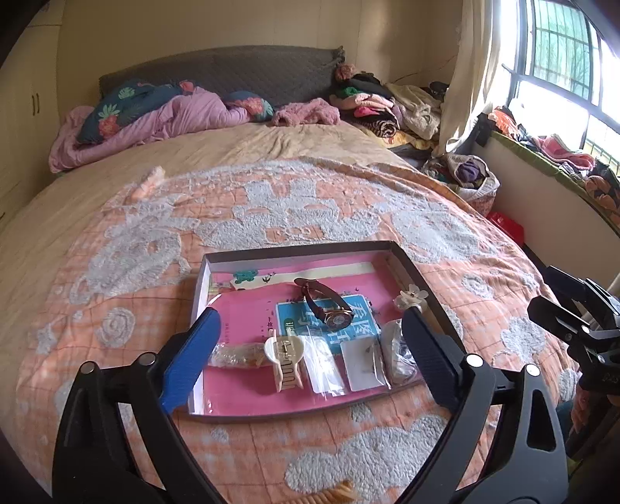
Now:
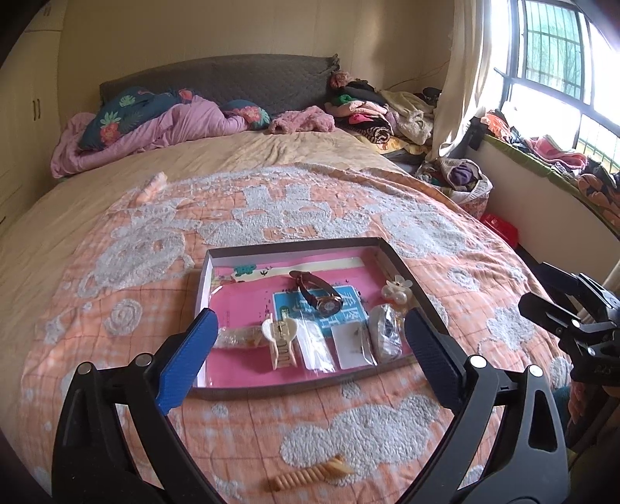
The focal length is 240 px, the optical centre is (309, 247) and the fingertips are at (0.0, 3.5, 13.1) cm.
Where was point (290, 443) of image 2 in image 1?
[295, 469]
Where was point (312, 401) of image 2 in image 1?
[319, 425]
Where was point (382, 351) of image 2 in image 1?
[395, 370]
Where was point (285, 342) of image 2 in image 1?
[290, 362]
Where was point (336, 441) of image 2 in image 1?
[344, 466]
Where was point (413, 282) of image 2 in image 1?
[428, 292]
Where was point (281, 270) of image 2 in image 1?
[285, 276]
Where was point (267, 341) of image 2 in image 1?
[270, 362]
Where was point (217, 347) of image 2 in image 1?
[215, 365]
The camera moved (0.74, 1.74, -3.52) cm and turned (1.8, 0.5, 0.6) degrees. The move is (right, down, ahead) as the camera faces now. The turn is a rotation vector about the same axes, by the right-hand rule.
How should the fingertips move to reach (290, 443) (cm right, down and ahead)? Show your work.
Match in image 1: (295, 469)
Lens distortion: too large to triangulate
Estimated depth ≈ 18.1 cm
Right of the camera ≈ -1.9 cm
Down from the camera ≈ 19.8 cm
Offset = (right, down, depth) − fingertips = (-1.9, 19.8, 18.1) − (0.0, 3.5, 13.1) = (-1.9, 16.3, 5.0) cm
Would closing now pinch that exact spot? no
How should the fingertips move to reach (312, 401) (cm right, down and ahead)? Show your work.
Match in image 1: (319, 425)
Lens distortion: too large to triangulate
Estimated depth ≈ 22.1 cm
Right of the camera ≈ 0.3 cm
Down from the camera ≈ 16.7 cm
Offset = (right, down, depth) − fingertips = (0.3, 16.7, 22.1) − (0.0, 3.5, 13.1) = (0.3, 13.2, 9.0) cm
Would closing now pinch that exact spot? no
